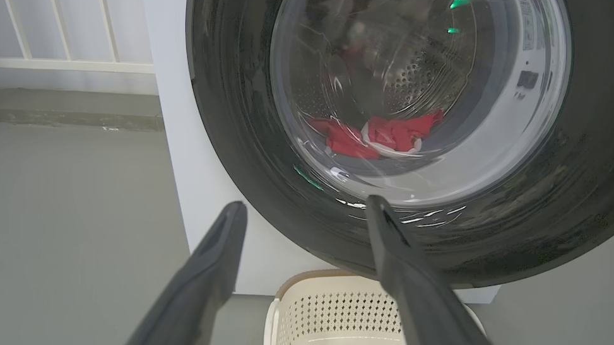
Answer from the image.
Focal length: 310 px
[request] Which one is closer to the lens, pixel <188, 9> or pixel <337, 187>, in this image?
(A) pixel <188, 9>
(B) pixel <337, 187>
[reply] A
[request] Find the depth of pixel <101, 75>.
(A) 1087 millimeters
(B) 2276 millimeters
[reply] A
[request] Quick one: depth of pixel <187, 71>?
(A) 1635 millimeters
(B) 595 millimeters
(C) 359 millimeters
(D) 987 millimeters
[reply] C
[request] I'd like the distance from the camera to pixel <545, 339>.
(A) 803 millimeters
(B) 545 millimeters
(C) 251 millimeters
(D) 370 millimeters
[reply] B
[request] Can you estimate how far pixel <130, 225> is from pixel <188, 9>?
(A) 368 millimeters
(B) 593 millimeters
[reply] B
[request] is the camera less than 2000 millimeters away from pixel <130, 225>
(A) Yes
(B) No
[reply] A
